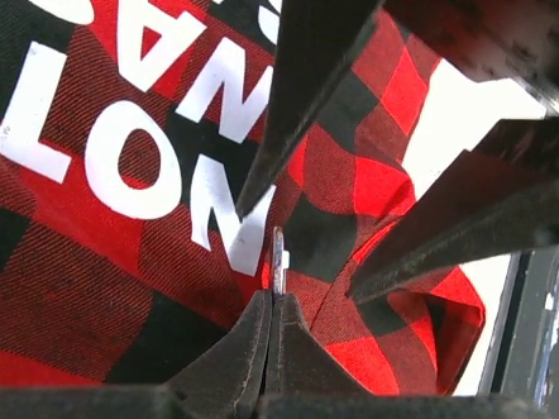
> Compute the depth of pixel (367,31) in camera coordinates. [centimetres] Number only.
9.4
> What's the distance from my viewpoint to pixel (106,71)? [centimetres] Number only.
17.2
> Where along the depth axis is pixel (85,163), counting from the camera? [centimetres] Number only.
16.2
